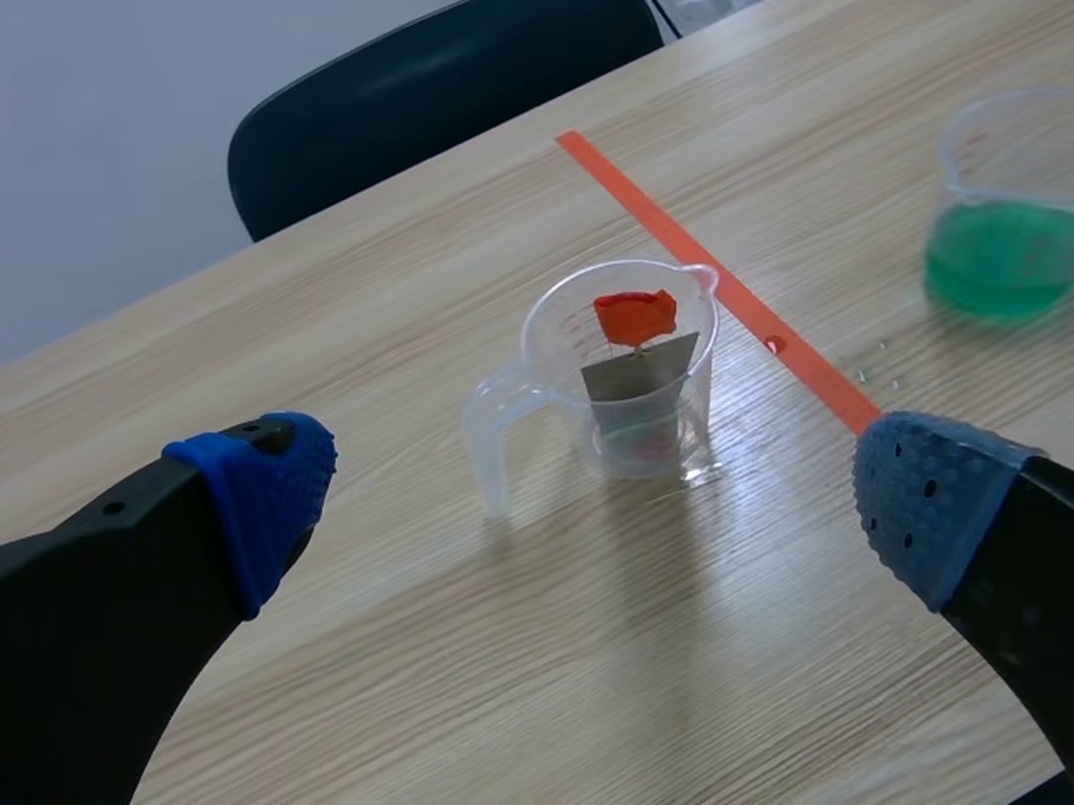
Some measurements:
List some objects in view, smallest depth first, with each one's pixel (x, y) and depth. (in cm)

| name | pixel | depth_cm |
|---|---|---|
| clear plastic measuring cup | [651, 435] | 31.3 |
| clear plastic measuring cup | [1001, 242] | 32.0 |
| green liquid | [990, 259] | 32.9 |
| red tape strip | [831, 386] | 36.0 |
| dark blue chair | [418, 91] | 61.3 |

